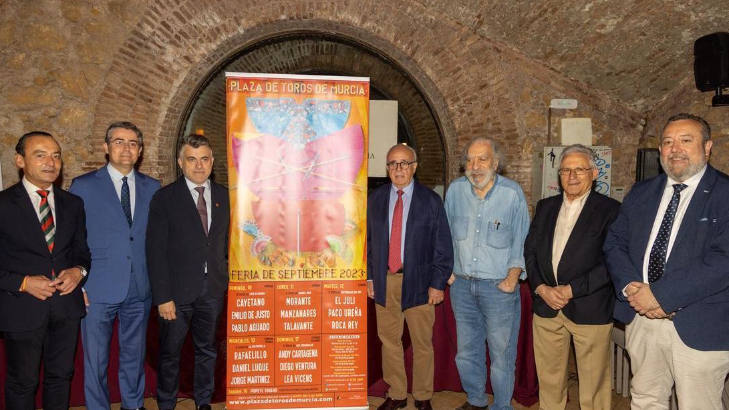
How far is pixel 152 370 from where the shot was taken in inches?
145

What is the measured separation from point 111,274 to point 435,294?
2.28 metres

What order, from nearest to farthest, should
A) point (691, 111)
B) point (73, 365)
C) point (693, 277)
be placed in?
point (693, 277) < point (73, 365) < point (691, 111)

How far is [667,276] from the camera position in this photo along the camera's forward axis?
7.93 ft

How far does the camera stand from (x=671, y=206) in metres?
2.52

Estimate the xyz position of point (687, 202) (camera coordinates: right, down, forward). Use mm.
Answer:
(1774, -13, 2473)

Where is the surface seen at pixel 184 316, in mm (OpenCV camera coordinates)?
(-1268, 786, 3136)

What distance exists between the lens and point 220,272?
3.16 m

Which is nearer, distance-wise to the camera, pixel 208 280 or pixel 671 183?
pixel 671 183

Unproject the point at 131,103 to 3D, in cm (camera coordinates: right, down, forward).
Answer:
(-247, -108, 470)

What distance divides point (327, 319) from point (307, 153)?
123 cm

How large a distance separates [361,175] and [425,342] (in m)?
1.35

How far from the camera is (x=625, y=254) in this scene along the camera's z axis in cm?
265

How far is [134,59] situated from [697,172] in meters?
4.95

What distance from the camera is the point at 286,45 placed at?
7765 mm

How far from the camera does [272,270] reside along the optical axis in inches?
127

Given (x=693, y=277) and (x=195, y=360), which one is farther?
(x=195, y=360)

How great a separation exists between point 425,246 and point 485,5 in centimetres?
310

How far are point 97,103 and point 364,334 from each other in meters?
3.65

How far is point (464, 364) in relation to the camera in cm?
337

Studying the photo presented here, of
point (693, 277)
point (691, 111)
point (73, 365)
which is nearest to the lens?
point (693, 277)

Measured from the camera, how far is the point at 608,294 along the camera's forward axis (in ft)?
9.23
